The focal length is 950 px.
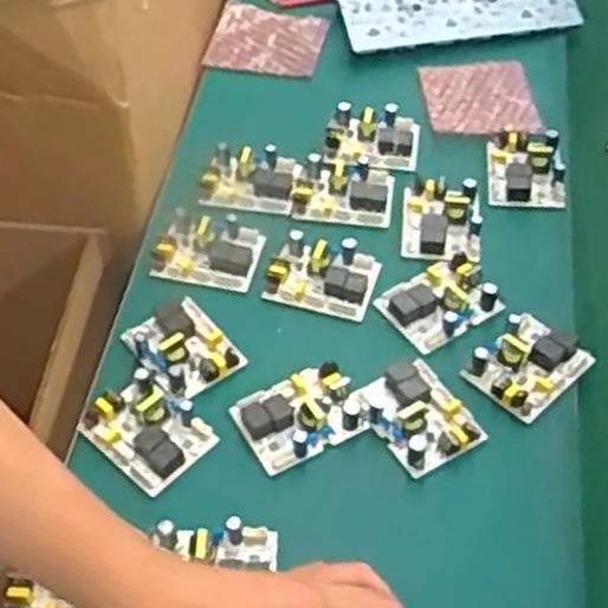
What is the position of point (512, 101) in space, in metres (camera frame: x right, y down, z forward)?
(0.198, -0.193, 0.911)

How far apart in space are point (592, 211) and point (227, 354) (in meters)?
0.461

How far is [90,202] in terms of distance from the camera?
0.784 m

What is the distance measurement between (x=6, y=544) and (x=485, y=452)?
35.9 cm

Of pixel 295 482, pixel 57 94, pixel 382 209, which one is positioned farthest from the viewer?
pixel 382 209

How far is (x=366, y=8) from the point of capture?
958 millimetres

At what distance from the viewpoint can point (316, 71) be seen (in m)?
0.952

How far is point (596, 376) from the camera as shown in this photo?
0.720 meters

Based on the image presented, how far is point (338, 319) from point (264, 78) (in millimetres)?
320

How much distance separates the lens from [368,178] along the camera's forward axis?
32.48 inches

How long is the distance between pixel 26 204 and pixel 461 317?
369mm

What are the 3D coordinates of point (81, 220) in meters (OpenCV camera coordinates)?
(-0.187, -0.070, 0.794)

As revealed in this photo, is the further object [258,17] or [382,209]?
[258,17]

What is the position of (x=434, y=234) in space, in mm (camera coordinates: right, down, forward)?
(107, -56, 782)

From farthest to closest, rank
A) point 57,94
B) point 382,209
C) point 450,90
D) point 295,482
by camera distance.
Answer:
point 450,90 > point 382,209 > point 57,94 > point 295,482

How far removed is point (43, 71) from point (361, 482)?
381mm

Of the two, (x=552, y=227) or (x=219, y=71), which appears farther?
(x=219, y=71)

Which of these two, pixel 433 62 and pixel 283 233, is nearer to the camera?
pixel 283 233

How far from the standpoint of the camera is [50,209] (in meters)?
0.789

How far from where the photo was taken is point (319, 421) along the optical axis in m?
0.659

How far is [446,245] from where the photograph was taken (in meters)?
0.785

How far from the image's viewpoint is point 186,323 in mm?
716

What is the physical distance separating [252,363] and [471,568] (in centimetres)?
21.6
